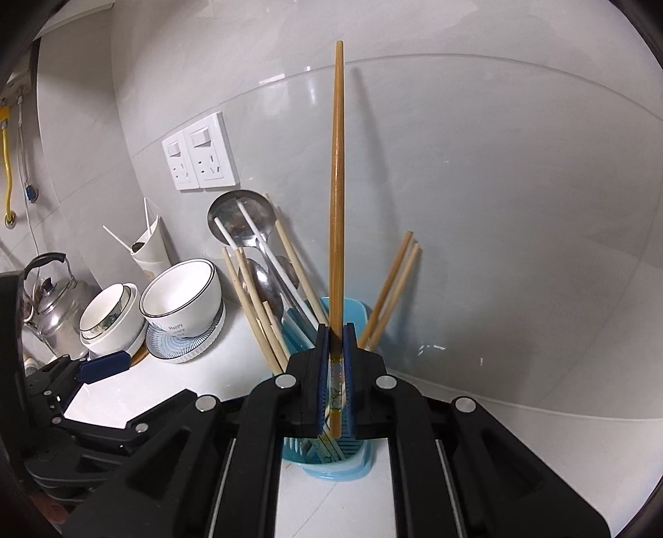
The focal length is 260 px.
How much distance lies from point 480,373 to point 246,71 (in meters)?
0.39

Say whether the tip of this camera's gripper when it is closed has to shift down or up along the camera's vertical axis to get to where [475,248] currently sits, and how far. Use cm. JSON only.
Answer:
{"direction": "up", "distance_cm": 5.3}

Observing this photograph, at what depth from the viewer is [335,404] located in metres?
0.12

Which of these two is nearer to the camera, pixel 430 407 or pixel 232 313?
pixel 430 407

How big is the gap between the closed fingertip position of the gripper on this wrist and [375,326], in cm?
7.1

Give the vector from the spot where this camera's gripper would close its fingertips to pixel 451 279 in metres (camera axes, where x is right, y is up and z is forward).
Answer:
(0.092, 0.030, 0.063)

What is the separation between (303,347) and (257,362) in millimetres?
158

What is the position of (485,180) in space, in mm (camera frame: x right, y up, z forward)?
(94, 58, 135)

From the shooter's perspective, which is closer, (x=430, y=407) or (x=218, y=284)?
(x=430, y=407)

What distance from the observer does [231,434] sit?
6.4cm

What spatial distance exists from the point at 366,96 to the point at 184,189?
1.018ft

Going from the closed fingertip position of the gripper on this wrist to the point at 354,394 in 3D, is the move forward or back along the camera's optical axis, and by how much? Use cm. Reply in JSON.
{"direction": "back", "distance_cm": 5.3}

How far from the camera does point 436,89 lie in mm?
116

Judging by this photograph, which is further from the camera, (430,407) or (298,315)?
(298,315)

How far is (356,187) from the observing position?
19.0cm

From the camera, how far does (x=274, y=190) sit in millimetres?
237

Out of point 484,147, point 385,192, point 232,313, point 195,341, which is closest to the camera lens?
point 484,147

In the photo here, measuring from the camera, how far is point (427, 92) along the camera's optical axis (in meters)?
0.12

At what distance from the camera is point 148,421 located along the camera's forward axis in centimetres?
8.7

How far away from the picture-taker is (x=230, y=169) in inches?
9.58

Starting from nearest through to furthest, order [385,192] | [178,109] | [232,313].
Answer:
[385,192] < [178,109] < [232,313]

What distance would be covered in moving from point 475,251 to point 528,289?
0.183ft

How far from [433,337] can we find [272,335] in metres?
0.16

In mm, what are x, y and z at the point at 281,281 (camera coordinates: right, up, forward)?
(-51, -9, 233)

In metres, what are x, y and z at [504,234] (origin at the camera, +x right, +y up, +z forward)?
(0.115, 0.025, 0.147)

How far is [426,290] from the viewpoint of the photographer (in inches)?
8.37

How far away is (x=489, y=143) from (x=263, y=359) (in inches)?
15.00
